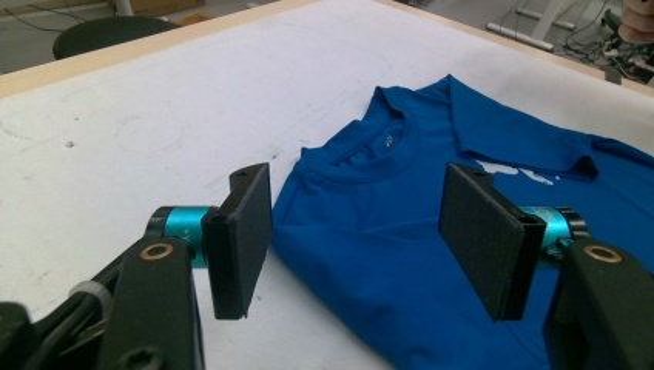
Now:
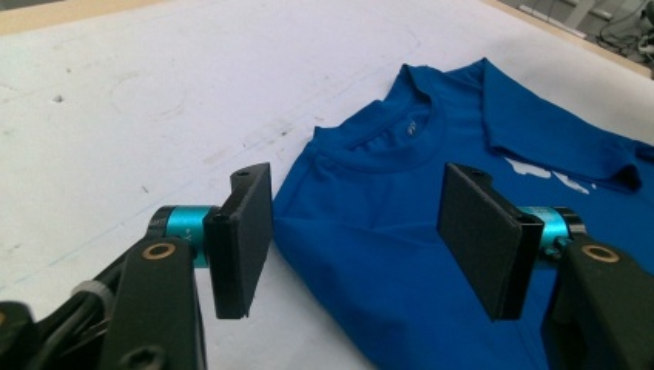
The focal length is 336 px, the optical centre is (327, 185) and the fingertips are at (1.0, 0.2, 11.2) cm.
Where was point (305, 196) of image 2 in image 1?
[297, 208]
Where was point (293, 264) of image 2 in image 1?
[292, 266]
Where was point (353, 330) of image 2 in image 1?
[351, 319]
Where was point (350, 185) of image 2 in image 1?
[338, 196]
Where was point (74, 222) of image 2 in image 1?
[94, 249]
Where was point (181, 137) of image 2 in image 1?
[182, 168]
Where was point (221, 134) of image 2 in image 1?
[218, 162]
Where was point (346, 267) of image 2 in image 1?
[339, 264]
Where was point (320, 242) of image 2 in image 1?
[313, 244]
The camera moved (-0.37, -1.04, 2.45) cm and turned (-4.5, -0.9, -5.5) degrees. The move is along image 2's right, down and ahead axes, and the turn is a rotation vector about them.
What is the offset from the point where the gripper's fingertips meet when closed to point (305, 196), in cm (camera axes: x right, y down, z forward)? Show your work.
In image 1: (297, 208)
Lens distortion: small
With the camera's turn undone = (297, 208) rotated by (4.5, 0.9, 5.5) degrees = (302, 179)
Disparity in y = 179 - 196 = -17 px
Pixels from centre = 179 - 185 = -6 px
Depth = (focal length · move down - pixels from centre · move ahead) / disparity = (336 · (-1.04) - (-6) · 2.45) / (-17) = (-349.44 - (-14.7)) / (-17) = -334.74 / (-17) = 19.7 cm
Right of the camera = (x - centre x) · depth / focal length = (305 - 327) · 19.7 / 336 = -1.3 cm
Down from the camera = (y - centre y) · depth / focal length = (196 - 185) · 19.7 / 336 = 0.6 cm
From the fingertips = (right, down, depth) - fingertips = (-1.3, 0.6, 19.7) - (1.0, 0.2, 11.2) = (-2.3, 0.4, 8.5) cm
Between the fingers? no
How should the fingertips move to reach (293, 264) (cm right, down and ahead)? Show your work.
In image 1: (292, 266)
Lens distortion: small
With the camera's turn undone = (292, 266) rotated by (4.5, 0.9, 5.5) degrees = (292, 235)
Disparity in y = 235 - 264 = -29 px
Pixels from centre = 235 - 185 = 50 px
Depth = (focal length · move down - pixels from centre · move ahead) / disparity = (336 · (-1.04) - 50 · 2.45) / (-29) = (-349.44 - 122.5) / (-29) = -471.94 / (-29) = 16.3 cm
Right of the camera = (x - centre x) · depth / focal length = (293 - 327) · 16.3 / 336 = -1.6 cm
Down from the camera = (y - centre y) · depth / focal length = (264 - 185) · 16.3 / 336 = 3.8 cm
From the fingertips = (right, down, depth) - fingertips = (-1.6, 3.8, 16.3) - (1.0, 0.2, 11.2) = (-2.6, 3.6, 5.1) cm
Between the fingers? no
